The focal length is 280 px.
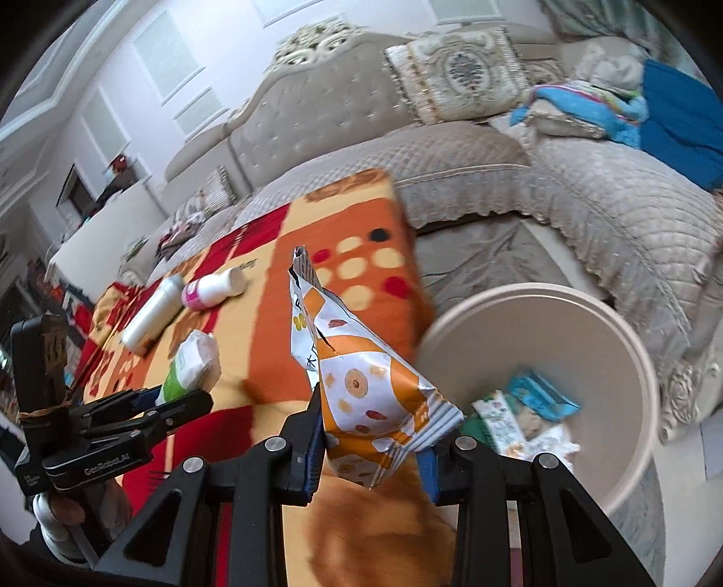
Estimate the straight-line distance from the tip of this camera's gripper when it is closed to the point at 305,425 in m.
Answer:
0.05

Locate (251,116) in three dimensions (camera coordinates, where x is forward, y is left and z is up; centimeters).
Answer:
(128.5, 69.7, 127.4)

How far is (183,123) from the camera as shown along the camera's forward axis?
1.39 metres

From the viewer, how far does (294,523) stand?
14.4 centimetres

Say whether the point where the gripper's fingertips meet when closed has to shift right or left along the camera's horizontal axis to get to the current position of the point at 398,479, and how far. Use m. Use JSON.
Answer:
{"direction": "right", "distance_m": 0.019}

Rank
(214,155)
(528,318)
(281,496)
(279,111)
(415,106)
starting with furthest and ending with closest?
1. (214,155)
2. (279,111)
3. (415,106)
4. (528,318)
5. (281,496)

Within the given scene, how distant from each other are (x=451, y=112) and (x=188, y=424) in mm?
1504

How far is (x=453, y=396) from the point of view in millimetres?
365

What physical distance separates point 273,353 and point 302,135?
154.2cm

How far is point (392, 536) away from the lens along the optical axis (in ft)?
0.40

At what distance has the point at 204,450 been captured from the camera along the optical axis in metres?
0.21

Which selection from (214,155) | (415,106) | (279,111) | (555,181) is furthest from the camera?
(214,155)

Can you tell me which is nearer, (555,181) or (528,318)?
(528,318)

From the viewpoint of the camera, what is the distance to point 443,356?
0.30 metres

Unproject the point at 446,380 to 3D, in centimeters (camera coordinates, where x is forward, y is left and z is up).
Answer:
(33.1, -10.2, -7.4)

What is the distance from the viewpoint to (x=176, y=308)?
17.41 inches

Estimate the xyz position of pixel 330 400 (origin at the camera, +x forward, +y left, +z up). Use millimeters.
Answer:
(85, 11, -25)

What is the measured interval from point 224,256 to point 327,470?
1.706ft

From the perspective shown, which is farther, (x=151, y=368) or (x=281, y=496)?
(x=151, y=368)

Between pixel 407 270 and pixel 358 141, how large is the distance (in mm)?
1400

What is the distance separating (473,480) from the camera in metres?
0.06

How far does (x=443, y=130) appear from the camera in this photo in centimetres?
95.4

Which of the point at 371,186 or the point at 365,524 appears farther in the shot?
the point at 371,186

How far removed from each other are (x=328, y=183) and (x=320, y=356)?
1.11m

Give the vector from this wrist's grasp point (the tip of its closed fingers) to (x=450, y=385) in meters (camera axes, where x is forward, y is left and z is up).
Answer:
(0.216, -0.111, -0.048)

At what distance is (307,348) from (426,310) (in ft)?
0.63

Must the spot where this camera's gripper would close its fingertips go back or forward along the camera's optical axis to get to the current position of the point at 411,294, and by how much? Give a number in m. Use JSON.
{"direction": "forward", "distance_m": 0.132}
